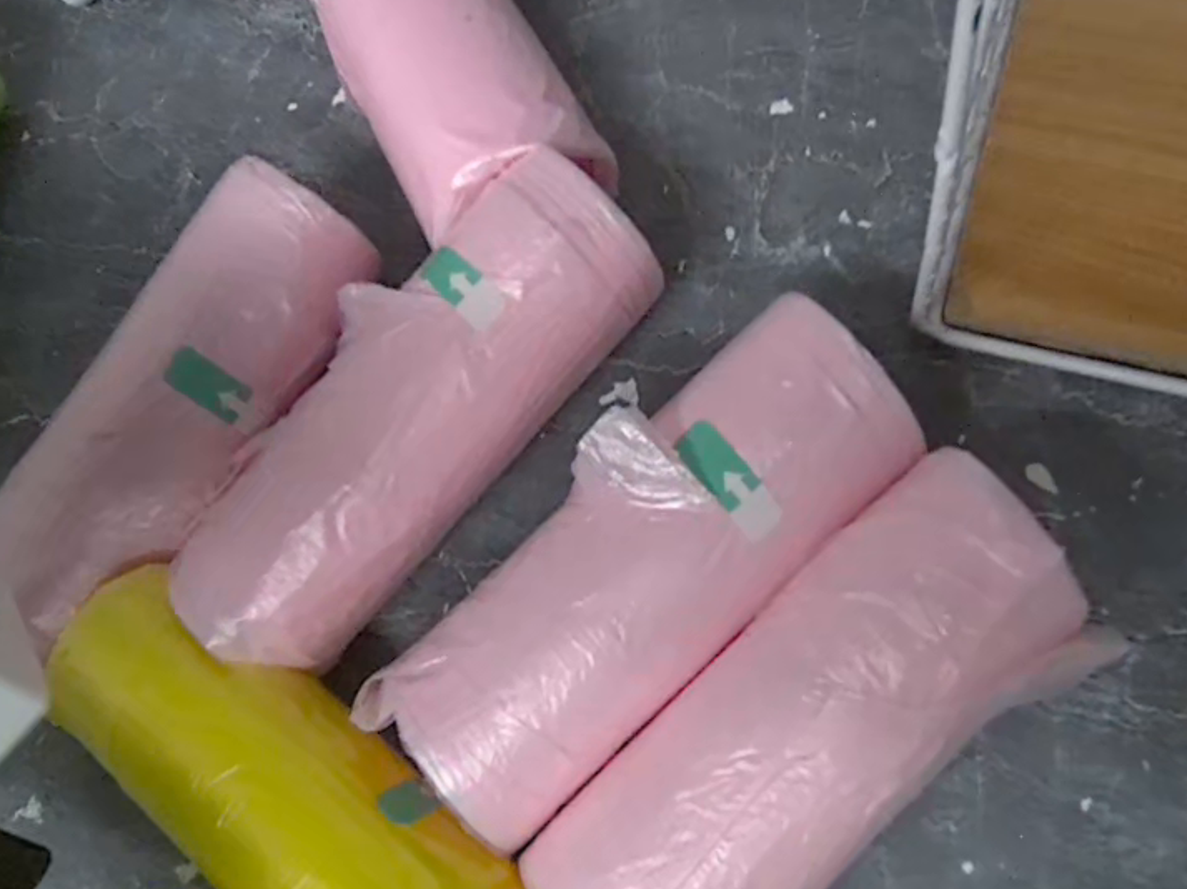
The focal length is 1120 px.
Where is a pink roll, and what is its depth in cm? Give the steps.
Location: (646, 573)
Edges: (421, 771), (857, 343)
Size in the image = √((857 - 421)² + (771 - 343)²) = 611 px
Real size ≈ 13.0 cm
Depth = focal length · real size / size in the image = 1120 · 13.0 / 611 = 23.8 cm
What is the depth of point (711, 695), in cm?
23.9
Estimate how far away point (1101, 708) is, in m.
0.260
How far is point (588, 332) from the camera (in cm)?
26.6
